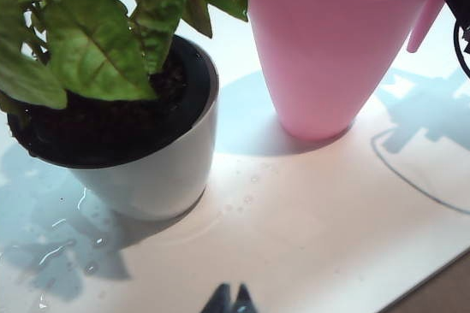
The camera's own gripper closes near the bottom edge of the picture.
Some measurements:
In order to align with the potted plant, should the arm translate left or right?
left
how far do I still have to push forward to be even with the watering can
19.4cm
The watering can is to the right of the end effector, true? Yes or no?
yes
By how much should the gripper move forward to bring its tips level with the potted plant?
8.5cm
